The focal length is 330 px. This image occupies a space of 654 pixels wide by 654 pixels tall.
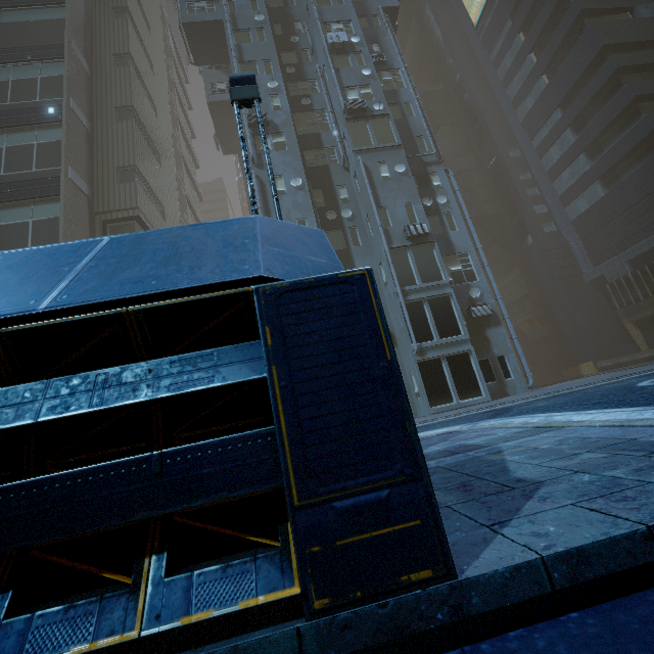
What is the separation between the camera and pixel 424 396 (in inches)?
584

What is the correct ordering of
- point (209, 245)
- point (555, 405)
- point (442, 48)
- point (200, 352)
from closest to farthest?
point (200, 352) < point (209, 245) < point (555, 405) < point (442, 48)

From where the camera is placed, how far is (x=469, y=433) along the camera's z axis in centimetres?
502

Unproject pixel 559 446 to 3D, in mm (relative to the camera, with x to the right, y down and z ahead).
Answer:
(1966, 1007, 2766)

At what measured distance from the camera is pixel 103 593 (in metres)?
1.08

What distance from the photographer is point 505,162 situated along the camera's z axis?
32.5 metres

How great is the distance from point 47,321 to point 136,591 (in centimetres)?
102

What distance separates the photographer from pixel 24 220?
19.8m

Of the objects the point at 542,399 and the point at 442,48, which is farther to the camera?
the point at 442,48

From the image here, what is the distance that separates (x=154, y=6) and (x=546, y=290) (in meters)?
55.7

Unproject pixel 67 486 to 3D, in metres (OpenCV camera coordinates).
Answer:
(-0.88, 0.55, 1.12)

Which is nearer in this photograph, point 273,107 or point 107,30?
point 273,107

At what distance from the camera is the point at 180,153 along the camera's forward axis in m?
39.1

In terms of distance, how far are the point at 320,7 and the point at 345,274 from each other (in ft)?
99.8

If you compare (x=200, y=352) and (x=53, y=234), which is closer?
(x=200, y=352)

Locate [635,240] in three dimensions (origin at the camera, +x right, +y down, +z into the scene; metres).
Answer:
(23.41, -6.56, 24.84)

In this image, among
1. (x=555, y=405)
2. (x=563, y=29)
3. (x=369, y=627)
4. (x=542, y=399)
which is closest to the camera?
(x=369, y=627)

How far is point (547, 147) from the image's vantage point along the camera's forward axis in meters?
30.8

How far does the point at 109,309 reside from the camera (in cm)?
141

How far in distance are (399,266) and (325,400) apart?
54.5 feet

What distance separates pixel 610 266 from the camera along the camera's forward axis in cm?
2647

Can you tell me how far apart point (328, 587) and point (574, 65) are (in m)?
39.7

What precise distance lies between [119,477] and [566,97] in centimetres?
4026
